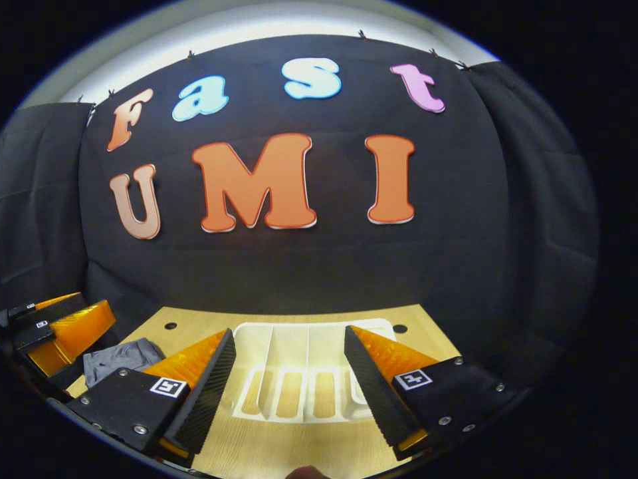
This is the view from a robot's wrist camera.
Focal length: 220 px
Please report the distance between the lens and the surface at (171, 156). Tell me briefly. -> The surface at (171, 156) is at a depth of 21.3 inches.
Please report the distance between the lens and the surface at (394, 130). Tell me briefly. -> The surface at (394, 130) is at a depth of 21.9 inches.
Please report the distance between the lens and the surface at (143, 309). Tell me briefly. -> The surface at (143, 309) is at a depth of 28.5 inches.
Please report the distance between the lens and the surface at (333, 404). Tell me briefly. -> The surface at (333, 404) is at a depth of 13.6 inches.
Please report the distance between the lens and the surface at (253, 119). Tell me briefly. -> The surface at (253, 119) is at a depth of 20.6 inches.
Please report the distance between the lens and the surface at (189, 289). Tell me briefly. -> The surface at (189, 289) is at a depth of 27.8 inches.
